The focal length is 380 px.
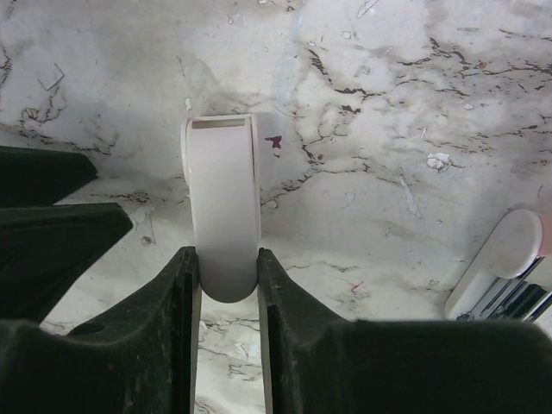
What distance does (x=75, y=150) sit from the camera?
0.545 feet

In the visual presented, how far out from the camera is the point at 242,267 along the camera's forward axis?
0.438 feet

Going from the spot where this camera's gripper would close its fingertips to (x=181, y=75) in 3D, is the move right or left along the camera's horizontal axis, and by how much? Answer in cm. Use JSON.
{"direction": "left", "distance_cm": 1.9}

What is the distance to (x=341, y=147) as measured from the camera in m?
0.149

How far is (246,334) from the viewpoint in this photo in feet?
0.667

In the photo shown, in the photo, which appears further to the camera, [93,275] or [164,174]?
[93,275]

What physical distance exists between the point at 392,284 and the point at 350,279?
0.061 ft

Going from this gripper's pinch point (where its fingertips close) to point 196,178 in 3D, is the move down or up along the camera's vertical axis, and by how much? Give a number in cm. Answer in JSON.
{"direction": "up", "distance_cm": 2.9}

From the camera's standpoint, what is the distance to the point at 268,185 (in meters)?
0.160

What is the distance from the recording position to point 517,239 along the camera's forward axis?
13.9 centimetres

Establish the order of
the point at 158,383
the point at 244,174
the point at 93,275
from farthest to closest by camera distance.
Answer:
the point at 93,275 > the point at 244,174 > the point at 158,383

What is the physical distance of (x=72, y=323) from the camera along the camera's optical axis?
223mm

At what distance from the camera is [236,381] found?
22.2 cm

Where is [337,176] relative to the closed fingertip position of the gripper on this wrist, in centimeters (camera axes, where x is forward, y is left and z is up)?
(0.6, -4.3, 3.2)

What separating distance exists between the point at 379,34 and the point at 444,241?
0.283 ft

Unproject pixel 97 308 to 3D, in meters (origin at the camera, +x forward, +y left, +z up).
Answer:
(0.213, 0.106, -0.060)

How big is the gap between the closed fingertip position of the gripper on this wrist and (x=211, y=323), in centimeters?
7.3

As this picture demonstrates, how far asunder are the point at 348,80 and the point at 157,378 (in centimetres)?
11.4

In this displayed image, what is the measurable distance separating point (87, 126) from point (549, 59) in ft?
0.572

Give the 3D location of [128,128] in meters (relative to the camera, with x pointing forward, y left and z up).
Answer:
(0.157, 0.064, 0.034)

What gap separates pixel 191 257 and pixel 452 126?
104 millimetres

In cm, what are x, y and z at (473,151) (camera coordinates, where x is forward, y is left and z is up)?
(14.3, -7.2, 2.0)

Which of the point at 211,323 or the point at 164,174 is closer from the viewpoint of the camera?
the point at 164,174

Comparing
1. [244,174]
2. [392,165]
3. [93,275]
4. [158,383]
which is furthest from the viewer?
[93,275]

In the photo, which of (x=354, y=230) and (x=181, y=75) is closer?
(x=181, y=75)

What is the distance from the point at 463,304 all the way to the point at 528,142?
0.069 m

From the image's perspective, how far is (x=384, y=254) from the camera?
168 mm
